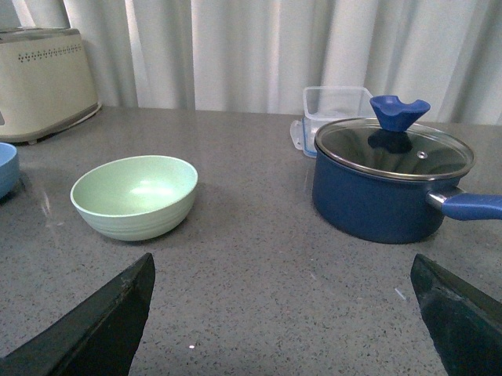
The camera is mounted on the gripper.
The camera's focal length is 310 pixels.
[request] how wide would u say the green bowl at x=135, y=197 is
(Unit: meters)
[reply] 0.125 m
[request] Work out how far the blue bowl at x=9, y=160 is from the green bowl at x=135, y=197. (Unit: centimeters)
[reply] 17.1 cm
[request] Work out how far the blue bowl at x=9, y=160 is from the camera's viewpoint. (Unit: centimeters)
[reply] 40.3 cm
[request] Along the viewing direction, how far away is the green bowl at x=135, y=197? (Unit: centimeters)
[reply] 40.4 cm
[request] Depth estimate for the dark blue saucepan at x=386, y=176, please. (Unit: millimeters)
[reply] 302 mm
